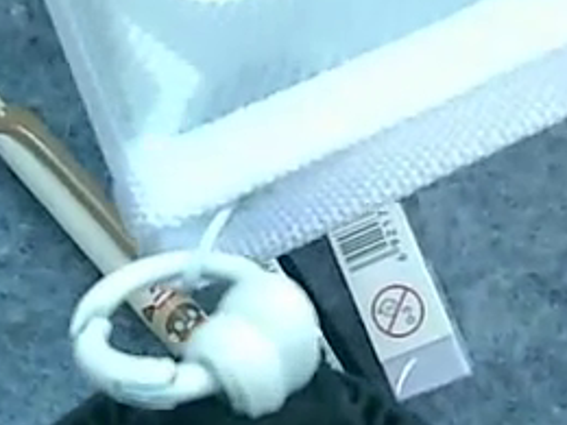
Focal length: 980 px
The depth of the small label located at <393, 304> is 189 mm.
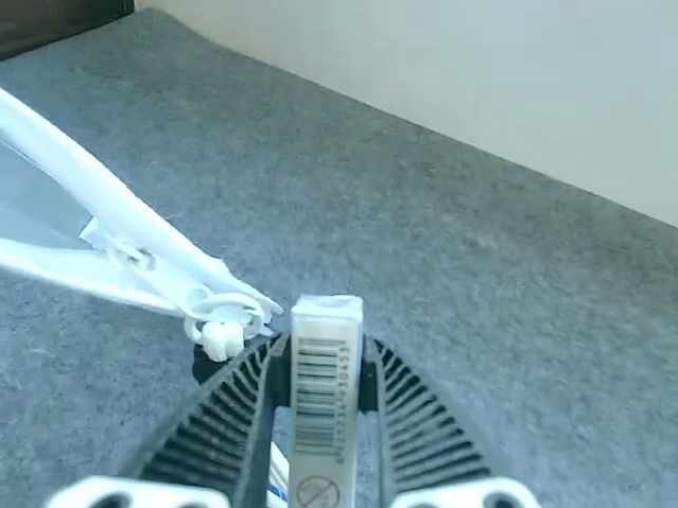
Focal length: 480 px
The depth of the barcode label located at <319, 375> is 116 mm.
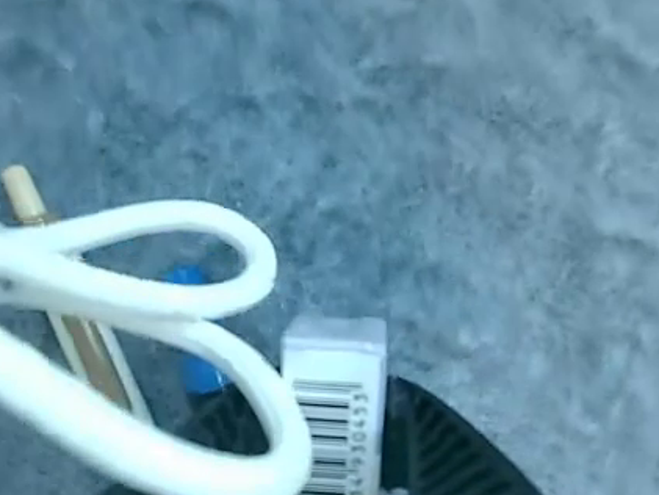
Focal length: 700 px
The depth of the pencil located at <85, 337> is 165 mm.
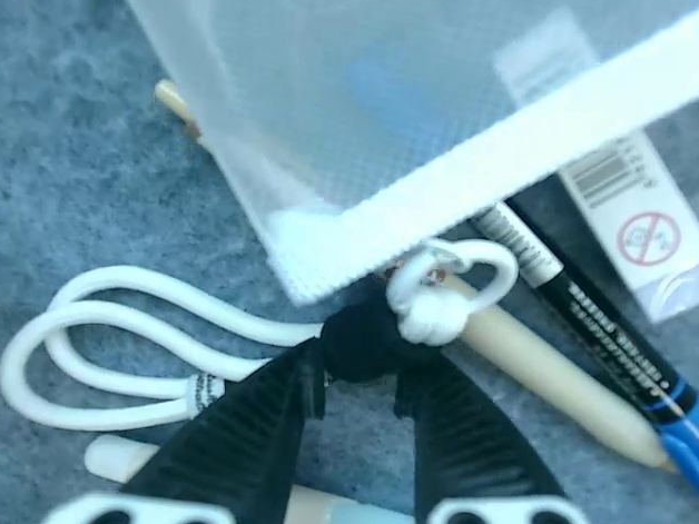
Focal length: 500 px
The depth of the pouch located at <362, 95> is 110 mm.
